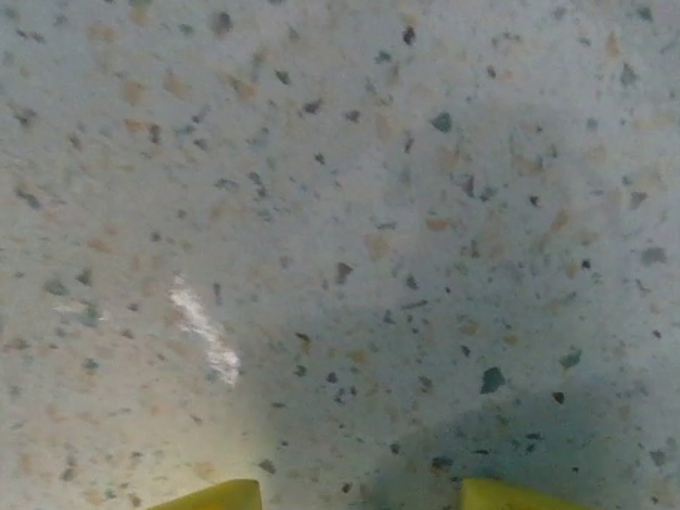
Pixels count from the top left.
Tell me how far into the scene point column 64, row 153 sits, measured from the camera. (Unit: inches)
3.8 in
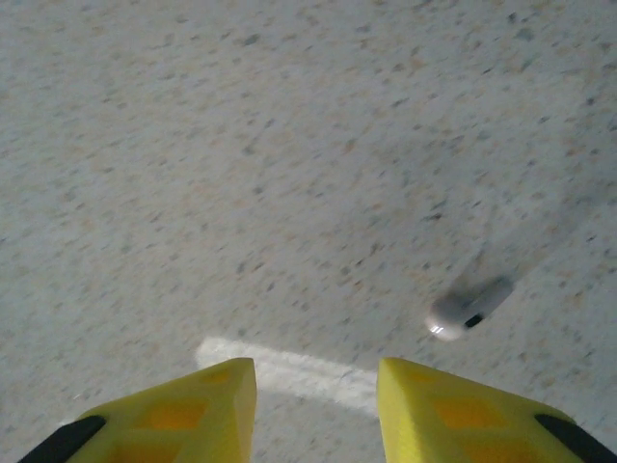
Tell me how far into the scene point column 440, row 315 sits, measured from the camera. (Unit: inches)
5.9 in
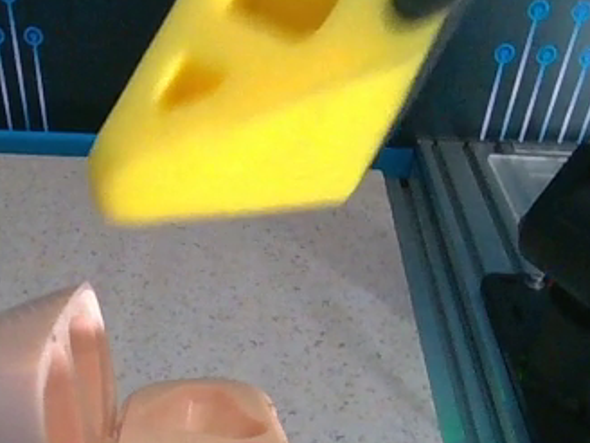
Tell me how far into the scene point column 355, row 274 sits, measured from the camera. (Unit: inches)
20.6 in
